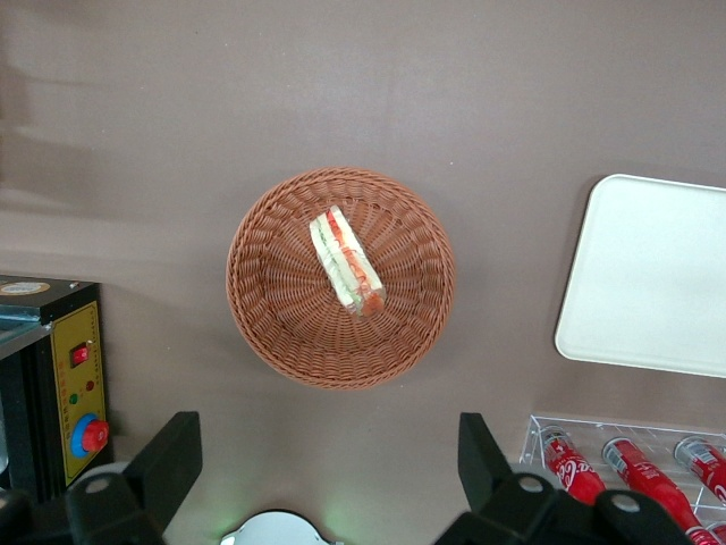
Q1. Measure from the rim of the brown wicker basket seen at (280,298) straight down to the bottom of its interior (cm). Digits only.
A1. 4.5

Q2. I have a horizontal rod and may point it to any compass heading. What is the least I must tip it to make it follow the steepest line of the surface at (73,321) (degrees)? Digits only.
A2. 89

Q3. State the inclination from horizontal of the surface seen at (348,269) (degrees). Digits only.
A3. 53

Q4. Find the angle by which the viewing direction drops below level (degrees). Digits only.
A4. 77

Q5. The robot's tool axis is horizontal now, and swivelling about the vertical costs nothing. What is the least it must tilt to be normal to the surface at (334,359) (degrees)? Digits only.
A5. 35

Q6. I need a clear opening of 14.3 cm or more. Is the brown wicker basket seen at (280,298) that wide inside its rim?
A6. yep

